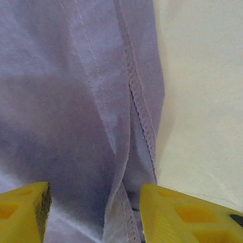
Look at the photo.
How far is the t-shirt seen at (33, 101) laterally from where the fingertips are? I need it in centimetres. Something like 3.2 cm to the left.
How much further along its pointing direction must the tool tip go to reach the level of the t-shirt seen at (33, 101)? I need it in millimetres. The t-shirt seen at (33, 101): 25 mm.
